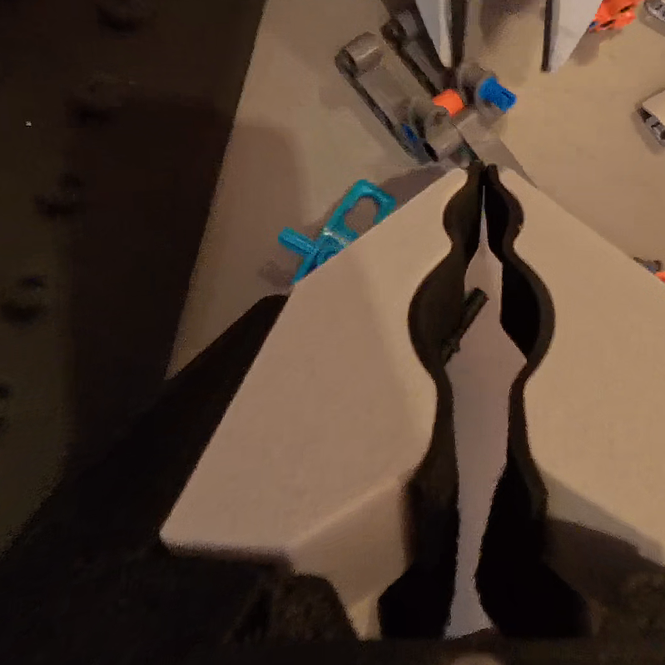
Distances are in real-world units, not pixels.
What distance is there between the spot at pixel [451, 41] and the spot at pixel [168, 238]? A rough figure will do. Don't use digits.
eight centimetres
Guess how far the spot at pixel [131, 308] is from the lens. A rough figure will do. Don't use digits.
sixteen centimetres
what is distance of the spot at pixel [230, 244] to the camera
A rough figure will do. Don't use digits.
seventeen centimetres
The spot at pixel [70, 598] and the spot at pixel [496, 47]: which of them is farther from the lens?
the spot at pixel [496, 47]
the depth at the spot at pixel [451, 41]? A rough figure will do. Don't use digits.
sixteen centimetres
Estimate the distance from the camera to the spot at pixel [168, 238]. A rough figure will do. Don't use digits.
sixteen centimetres
